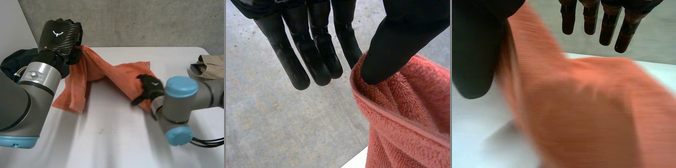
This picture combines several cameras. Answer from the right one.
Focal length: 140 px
Of point <674, 71> and point <596, 39>, the lower depth value goes to point <674, 71>.
Looking at point <553, 34> and point <641, 28>, the one further back is point <553, 34>.
Judging by eye, point <641, 55> is 22.2 inches from the camera.
Relative to the camera, point <664, 65> sits at a depth of 20.0 inches.
The camera sees point <666, 13> at a depth of 19.4 inches.
